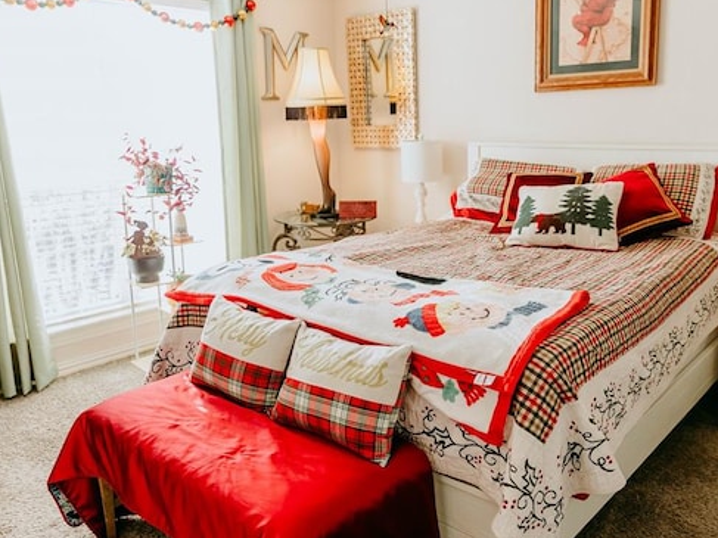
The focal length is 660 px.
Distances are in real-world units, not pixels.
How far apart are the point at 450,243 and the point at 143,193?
177 cm

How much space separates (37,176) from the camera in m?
3.33

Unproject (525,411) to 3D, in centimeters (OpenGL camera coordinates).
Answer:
(39, -33, -153)

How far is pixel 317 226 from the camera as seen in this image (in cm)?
384

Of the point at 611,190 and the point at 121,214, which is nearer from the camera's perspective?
the point at 611,190

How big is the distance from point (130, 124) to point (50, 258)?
0.82 metres

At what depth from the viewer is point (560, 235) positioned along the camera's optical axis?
2753mm

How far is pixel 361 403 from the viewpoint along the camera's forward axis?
1.67 metres

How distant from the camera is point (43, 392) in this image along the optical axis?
3233 mm

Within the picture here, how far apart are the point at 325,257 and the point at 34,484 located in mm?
1333

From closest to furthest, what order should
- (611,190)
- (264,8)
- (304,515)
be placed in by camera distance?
(304,515) < (611,190) < (264,8)

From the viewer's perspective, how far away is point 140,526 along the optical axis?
2.17m

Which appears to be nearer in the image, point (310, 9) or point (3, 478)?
point (3, 478)

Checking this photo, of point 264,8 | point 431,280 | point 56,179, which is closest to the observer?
point 431,280

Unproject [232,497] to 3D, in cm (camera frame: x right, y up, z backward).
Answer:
(-29, -52, -154)

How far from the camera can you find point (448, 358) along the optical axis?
1.66 meters

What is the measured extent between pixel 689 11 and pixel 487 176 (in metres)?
1.22

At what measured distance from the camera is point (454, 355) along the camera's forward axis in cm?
166

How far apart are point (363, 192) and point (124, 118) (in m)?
1.65

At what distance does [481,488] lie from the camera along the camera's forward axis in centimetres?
166

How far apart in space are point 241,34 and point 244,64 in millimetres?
167

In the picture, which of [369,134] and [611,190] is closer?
[611,190]

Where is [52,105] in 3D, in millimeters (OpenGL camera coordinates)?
(-1518, 813, -3321)
